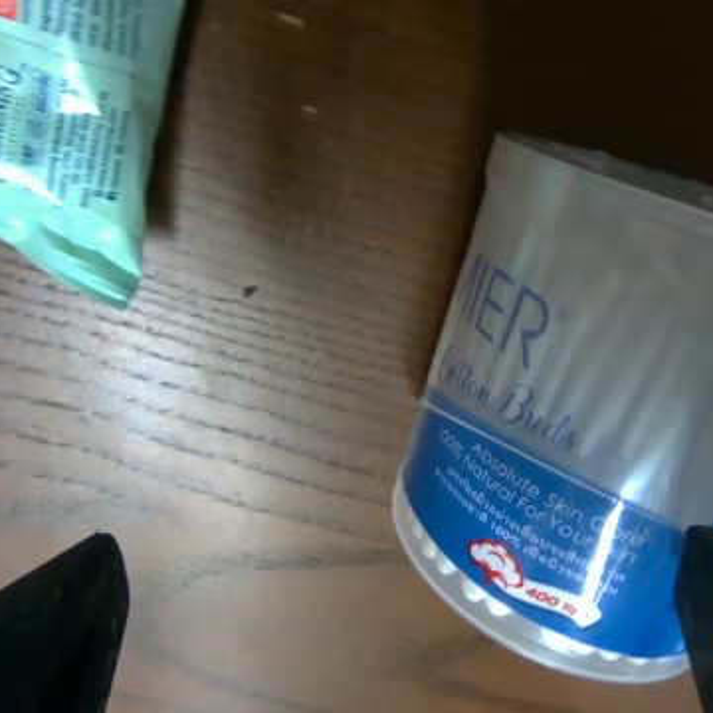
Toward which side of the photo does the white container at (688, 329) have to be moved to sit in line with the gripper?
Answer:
left
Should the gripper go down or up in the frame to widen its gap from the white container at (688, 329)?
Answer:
down
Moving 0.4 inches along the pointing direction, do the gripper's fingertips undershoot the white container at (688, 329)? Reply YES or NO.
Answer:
YES
